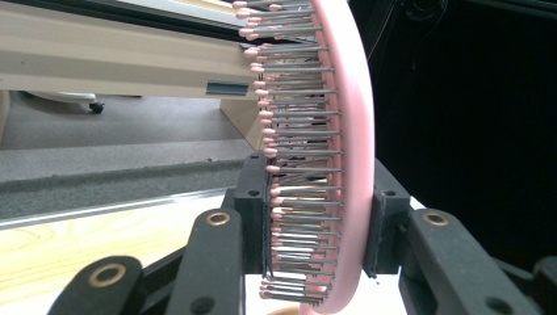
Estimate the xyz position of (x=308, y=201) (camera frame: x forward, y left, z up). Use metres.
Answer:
(0.088, -0.009, -0.014)

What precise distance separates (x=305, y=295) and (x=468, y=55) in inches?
48.74

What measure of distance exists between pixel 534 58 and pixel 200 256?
1.173 m

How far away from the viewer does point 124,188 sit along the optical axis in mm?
1190

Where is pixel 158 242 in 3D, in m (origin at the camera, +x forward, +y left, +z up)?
(0.304, 0.129, -0.090)

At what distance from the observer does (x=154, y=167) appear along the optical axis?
1317 mm

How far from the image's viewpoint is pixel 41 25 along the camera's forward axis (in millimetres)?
918

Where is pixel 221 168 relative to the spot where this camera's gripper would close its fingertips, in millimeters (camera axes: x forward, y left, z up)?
(1353, 306, -49)

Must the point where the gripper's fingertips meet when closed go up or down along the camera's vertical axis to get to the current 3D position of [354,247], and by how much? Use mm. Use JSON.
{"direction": "down", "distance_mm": 19}

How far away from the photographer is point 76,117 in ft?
4.847

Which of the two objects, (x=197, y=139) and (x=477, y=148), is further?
(x=197, y=139)

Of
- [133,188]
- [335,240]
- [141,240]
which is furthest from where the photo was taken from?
[133,188]

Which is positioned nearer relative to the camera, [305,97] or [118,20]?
[305,97]

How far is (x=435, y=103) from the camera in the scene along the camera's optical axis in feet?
3.850

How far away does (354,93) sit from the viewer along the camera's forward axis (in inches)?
2.92

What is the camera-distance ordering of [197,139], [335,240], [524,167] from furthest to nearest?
[197,139]
[524,167]
[335,240]

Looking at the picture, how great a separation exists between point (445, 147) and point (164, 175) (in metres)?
1.224

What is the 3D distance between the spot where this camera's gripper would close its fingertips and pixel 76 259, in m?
0.266

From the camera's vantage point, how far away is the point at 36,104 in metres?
1.475

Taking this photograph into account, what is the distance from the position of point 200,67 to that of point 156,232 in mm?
1076

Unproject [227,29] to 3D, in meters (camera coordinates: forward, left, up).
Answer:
(0.876, 0.158, 0.395)

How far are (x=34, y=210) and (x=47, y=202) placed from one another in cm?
4.5

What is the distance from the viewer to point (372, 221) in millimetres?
81

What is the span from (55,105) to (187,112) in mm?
687

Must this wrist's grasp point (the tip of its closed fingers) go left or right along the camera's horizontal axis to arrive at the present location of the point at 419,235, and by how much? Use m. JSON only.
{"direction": "right", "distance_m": 0.023}

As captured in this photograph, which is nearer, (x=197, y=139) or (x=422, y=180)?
(x=422, y=180)

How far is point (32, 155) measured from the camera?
3.860 feet
